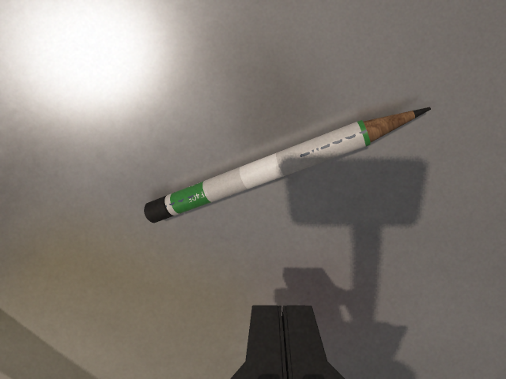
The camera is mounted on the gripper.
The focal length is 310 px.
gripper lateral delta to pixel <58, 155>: 10.1 centimeters left
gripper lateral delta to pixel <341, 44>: 2.0 centimeters right
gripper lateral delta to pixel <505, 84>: 8.4 centimeters right
